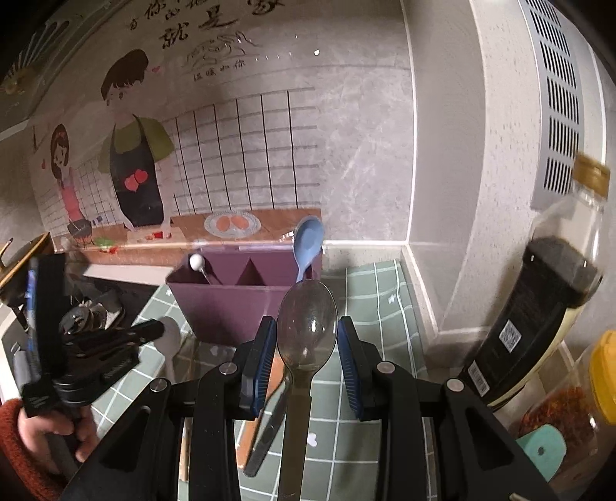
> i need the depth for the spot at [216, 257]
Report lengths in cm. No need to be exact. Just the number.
31
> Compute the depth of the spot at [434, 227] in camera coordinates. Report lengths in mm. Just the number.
254
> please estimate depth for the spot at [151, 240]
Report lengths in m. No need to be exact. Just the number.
0.47
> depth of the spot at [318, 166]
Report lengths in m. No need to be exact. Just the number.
0.34
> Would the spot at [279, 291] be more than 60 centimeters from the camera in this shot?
no
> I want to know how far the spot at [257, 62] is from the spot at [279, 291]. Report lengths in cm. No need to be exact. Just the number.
33
